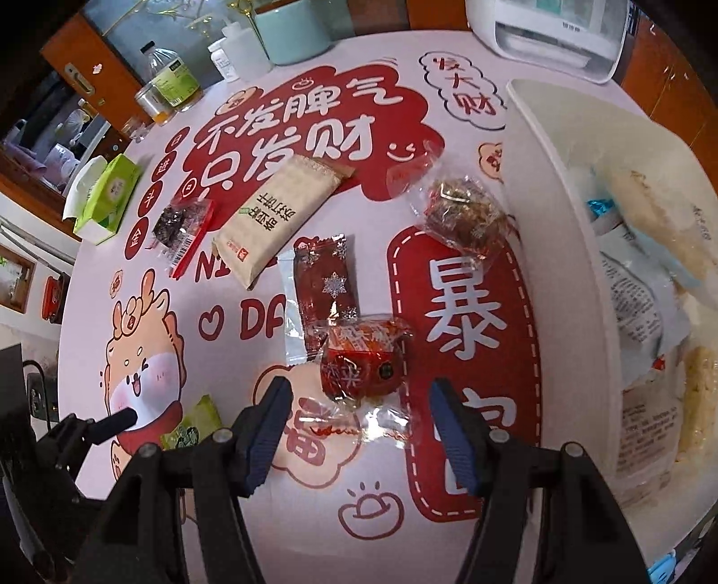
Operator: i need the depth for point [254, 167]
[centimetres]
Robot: About 24.9 cm from the camera.
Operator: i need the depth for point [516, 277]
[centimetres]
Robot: About 17.0 cm from the camera.
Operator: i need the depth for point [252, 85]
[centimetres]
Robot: About 32.6 cm from the camera.
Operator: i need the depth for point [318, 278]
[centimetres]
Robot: About 18.0 cm from the camera.
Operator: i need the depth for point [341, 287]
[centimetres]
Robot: About 18.0 cm from the camera.
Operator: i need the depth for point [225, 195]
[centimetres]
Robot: About 24.6 cm from the camera.
